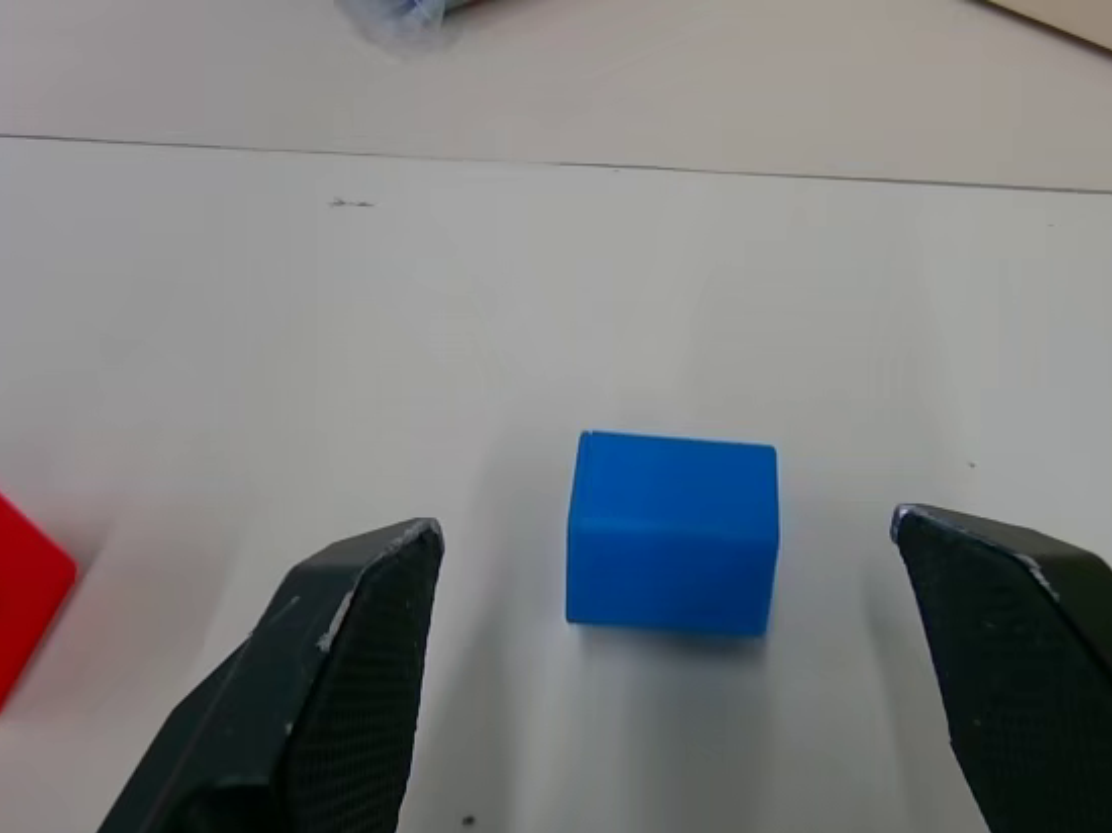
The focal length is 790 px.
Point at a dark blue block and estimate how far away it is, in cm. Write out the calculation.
Pixel: (672, 528)
Endpoints: (567, 526), (778, 544)
Span in pixels = sqrt((778 - 567)**2 + (544 - 526)**2) = 212 px
Real span ~ 2.8 cm
Depth = focal length * real span / span in pixels = 790 * 2.8 / 212 = 10.4 cm
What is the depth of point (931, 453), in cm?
14.5
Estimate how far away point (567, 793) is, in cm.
11.1
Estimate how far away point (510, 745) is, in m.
0.115
